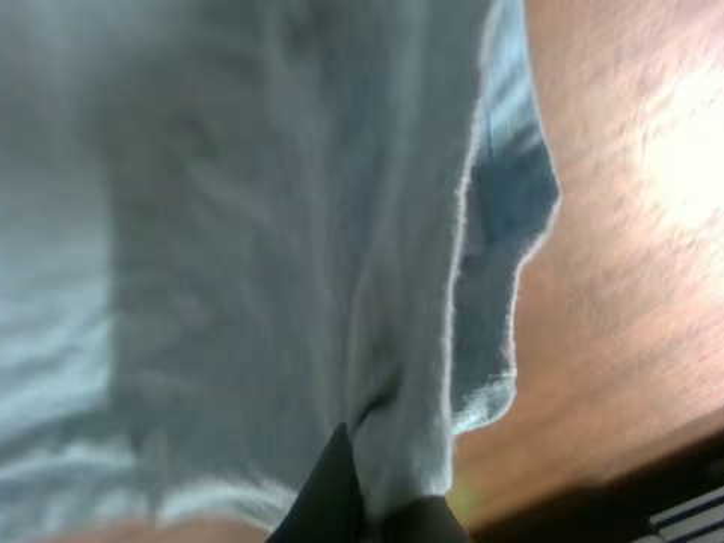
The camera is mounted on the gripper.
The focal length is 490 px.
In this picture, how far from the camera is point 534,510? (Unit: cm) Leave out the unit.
26.4
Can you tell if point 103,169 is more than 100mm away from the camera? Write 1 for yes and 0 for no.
1
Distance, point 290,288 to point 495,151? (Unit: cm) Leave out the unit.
8.6
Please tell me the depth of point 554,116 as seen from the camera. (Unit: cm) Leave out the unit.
15.8
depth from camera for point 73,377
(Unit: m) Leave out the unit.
0.209
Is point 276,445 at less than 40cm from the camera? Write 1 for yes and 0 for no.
1
